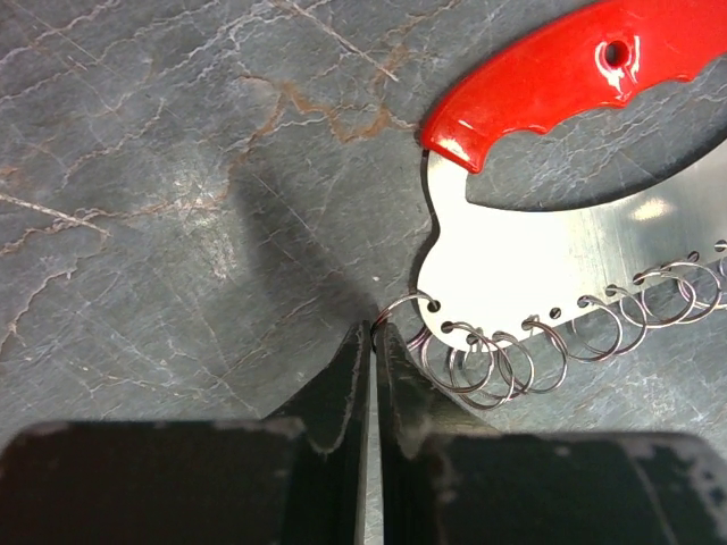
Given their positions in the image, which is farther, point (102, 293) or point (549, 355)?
point (549, 355)

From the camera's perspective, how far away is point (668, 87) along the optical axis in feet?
0.472

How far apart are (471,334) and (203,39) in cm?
11.5

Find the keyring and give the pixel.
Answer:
[598,330]

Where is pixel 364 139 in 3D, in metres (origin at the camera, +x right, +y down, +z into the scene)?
(0.000, -0.037, 0.137)

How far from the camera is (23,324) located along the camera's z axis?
5.52 inches

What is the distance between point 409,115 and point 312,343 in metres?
0.074

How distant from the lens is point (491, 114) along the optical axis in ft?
0.448

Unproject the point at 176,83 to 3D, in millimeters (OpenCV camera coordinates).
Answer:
(-48, -48, 127)

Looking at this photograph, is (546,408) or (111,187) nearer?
(111,187)

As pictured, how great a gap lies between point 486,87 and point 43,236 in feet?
0.416

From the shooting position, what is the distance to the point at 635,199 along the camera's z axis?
0.152m

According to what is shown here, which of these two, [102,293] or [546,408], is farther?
[546,408]

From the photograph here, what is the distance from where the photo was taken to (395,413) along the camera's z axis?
3.22 inches

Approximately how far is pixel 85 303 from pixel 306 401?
0.286 feet

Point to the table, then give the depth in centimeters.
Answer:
[97,170], 13.1 centimeters

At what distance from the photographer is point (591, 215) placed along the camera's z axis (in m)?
0.152

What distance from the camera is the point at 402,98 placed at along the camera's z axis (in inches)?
5.32

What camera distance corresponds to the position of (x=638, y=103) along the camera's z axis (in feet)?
0.473
